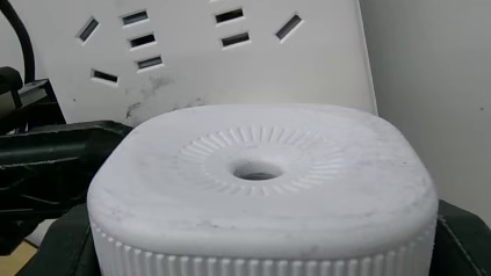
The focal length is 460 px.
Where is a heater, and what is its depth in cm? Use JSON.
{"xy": [261, 230], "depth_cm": 6.0}
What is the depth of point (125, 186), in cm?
7.2
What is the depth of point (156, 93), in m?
0.123
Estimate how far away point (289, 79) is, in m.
0.116
